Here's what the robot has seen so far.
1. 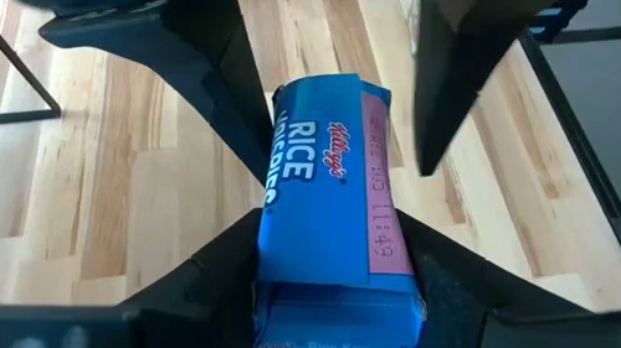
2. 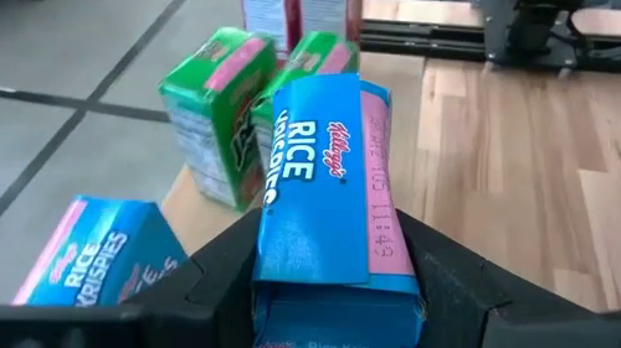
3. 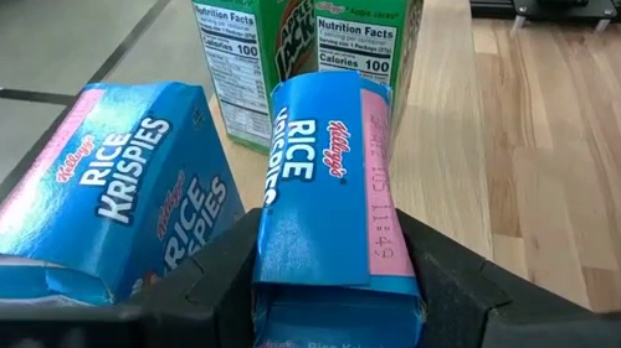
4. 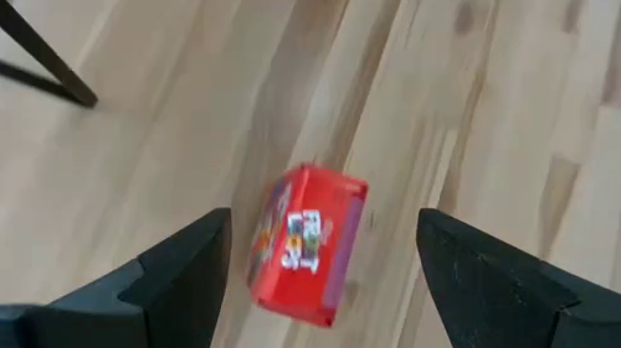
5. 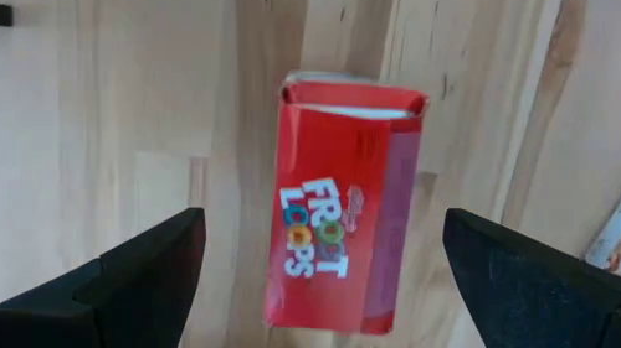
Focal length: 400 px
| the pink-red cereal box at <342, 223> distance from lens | 10.6 cm. |
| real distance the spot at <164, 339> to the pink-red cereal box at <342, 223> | 5.0 cm. |
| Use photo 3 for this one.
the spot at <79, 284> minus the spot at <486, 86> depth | -42.9 cm. |
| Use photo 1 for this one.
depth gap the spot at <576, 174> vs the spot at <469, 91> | 31.8 cm. |
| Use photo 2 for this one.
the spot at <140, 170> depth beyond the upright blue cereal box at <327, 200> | 160.1 cm. |
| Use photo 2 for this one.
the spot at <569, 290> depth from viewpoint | 41.7 cm. |
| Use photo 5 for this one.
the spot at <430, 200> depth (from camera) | 24.3 cm. |
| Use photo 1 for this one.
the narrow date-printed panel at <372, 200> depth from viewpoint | 8.8 cm. |
